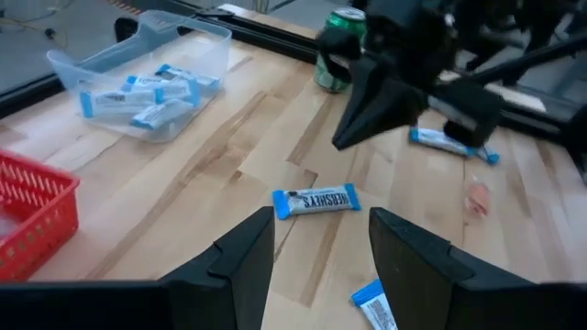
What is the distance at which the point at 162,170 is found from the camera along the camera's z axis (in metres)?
0.32

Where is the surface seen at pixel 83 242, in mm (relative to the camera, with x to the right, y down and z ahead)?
(-184, 65, 253)

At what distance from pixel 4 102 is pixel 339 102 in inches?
17.10

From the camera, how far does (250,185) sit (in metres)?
0.33

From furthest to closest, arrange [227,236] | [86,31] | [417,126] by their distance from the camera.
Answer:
[86,31]
[417,126]
[227,236]

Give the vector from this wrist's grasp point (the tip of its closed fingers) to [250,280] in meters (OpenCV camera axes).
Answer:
(-0.021, 0.008, -0.038)

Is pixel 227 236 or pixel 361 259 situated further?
pixel 361 259

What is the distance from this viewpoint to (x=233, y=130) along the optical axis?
393 mm

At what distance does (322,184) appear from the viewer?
0.35 metres

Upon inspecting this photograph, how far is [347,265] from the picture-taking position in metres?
0.28

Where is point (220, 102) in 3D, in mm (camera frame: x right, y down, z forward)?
(-111, -96, 435)

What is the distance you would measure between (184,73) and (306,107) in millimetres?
190

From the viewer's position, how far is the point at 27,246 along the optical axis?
210mm

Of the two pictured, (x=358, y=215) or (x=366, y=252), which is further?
(x=358, y=215)

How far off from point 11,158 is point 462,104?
1.178 feet

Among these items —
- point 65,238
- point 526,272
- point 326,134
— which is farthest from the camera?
point 326,134

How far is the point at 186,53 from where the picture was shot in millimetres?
516

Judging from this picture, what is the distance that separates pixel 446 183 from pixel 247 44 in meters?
0.45

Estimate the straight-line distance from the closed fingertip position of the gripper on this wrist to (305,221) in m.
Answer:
0.20

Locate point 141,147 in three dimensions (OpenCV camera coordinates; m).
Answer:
(-0.180, -0.024, 0.345)

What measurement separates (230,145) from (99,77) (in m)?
0.16

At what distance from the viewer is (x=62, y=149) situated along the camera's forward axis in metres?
0.32

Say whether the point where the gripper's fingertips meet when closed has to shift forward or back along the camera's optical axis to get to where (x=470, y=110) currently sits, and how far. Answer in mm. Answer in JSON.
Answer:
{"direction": "forward", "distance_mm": 113}

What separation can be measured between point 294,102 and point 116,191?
277 mm

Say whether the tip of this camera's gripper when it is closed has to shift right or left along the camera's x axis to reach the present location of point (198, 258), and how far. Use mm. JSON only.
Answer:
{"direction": "left", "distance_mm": 32}

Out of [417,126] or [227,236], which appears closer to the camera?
[227,236]

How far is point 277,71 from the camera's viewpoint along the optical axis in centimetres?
52.9
